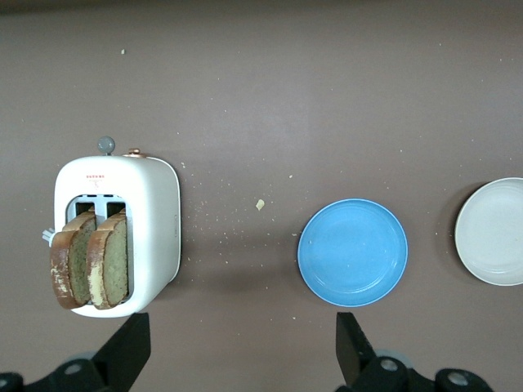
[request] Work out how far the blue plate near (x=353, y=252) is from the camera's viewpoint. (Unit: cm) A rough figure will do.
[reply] Approx. 58 centimeters
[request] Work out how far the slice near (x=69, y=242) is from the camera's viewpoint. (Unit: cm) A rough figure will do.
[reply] Approx. 36 centimeters
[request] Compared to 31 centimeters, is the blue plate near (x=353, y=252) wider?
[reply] Nope
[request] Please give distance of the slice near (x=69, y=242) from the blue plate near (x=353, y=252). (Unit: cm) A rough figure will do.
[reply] Approx. 45 centimeters
